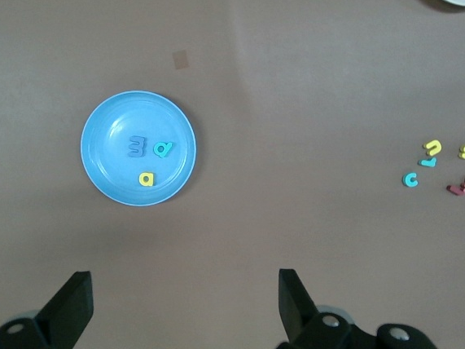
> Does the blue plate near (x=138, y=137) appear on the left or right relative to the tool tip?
left
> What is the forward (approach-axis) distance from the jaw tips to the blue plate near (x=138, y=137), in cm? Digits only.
39.7
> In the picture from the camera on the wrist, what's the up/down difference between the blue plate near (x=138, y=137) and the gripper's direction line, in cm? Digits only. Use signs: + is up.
6.2
